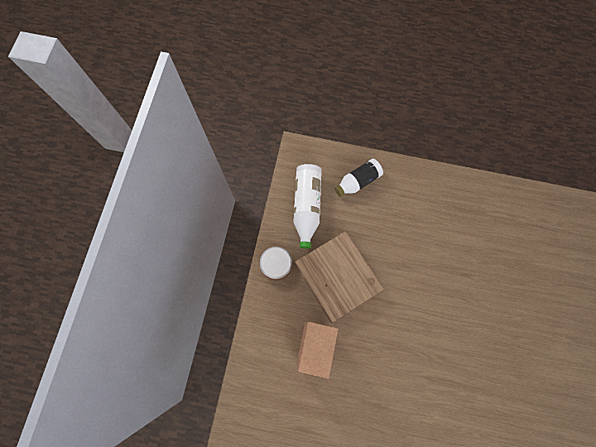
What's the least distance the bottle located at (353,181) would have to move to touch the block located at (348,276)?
10 centimeters.
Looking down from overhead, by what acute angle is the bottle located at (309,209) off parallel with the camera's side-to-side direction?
87 deg.
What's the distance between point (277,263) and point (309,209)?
16 centimeters.
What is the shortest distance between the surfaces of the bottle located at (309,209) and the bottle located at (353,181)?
4 centimeters.
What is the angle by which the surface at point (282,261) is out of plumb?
90 deg.
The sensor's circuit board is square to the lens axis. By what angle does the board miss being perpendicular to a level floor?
75 deg.
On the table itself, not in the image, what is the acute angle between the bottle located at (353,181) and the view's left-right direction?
34 deg.
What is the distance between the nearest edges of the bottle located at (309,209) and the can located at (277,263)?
3 centimeters.
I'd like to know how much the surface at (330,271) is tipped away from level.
0 deg.
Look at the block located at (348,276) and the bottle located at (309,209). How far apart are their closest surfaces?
1 centimeter.
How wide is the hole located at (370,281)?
2 centimeters.
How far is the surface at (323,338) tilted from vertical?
90 deg.
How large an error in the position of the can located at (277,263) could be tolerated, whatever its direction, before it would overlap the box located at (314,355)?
13 centimeters.
